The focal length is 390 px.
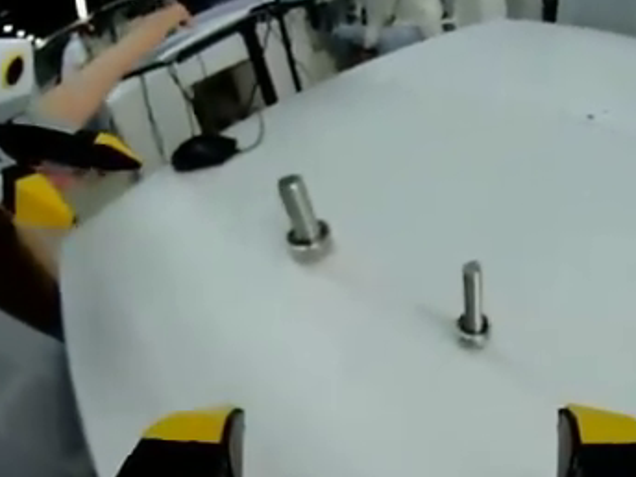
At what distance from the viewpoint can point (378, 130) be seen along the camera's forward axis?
47.6cm

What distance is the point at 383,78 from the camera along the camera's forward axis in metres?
0.647

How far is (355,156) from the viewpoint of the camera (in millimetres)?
433

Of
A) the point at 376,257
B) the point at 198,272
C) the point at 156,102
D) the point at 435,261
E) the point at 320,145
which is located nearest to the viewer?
the point at 435,261

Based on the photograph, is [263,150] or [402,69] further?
[402,69]

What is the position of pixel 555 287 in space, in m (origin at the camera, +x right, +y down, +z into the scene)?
(0.154, 0.033, 0.221)

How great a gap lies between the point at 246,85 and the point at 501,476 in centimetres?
240.7

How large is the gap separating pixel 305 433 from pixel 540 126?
39.9cm

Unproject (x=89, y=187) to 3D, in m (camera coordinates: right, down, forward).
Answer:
(-2.168, -0.465, 3.219)

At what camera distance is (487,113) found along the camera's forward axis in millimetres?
438

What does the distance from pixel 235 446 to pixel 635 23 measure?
1.111 metres

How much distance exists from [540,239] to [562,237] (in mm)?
18

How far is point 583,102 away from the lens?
0.408 meters

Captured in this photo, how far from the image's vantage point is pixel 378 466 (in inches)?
6.84

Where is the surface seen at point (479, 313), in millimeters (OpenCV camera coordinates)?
(86, 41, 196)

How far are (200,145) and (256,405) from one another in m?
0.412

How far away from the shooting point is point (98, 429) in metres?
0.238

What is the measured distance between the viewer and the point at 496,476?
14.9 cm

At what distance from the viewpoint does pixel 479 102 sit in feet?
1.548

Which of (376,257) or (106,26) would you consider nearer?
(376,257)

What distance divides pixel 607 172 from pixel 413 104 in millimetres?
293

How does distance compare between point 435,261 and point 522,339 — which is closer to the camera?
point 522,339

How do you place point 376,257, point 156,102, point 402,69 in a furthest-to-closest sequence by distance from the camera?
1. point 156,102
2. point 402,69
3. point 376,257
